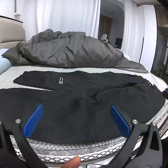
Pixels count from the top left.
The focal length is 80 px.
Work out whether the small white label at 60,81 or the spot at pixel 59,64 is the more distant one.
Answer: spot at pixel 59,64
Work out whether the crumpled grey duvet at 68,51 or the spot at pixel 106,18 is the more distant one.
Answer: spot at pixel 106,18
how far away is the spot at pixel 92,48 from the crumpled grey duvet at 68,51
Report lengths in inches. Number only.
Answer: 8.0
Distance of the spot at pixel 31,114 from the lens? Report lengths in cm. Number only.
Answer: 7.2
